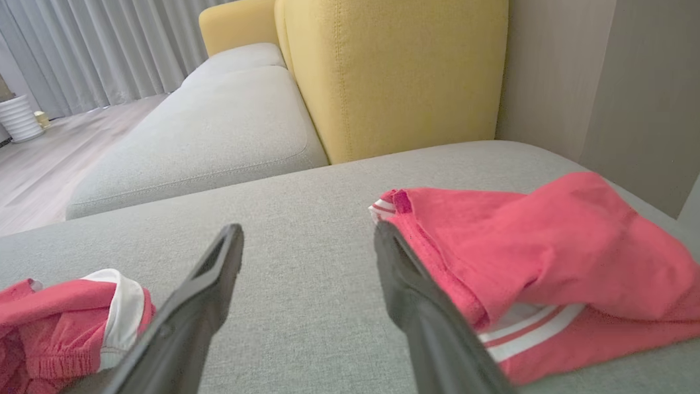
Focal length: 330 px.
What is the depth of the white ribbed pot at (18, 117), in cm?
281.5
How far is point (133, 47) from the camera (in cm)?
338.4
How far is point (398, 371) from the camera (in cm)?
20.9
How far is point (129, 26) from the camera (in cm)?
327.6
